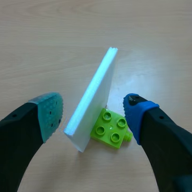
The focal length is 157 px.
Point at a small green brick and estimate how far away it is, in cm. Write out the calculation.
Location: (109, 128)
Edge pixels: (107, 144), (120, 114)
Apparent size = √((120 - 107)² + (144 - 114)²) = 33 px
Physical size ≈ 3.3 cm
Depth = focal length × physical size / apparent size = 157 × 3.3 / 33 = 15.7 cm
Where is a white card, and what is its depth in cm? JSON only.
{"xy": [93, 94], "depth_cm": 8.9}
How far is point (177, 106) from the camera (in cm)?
19.5
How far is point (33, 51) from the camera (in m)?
0.223
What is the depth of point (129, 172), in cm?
16.2
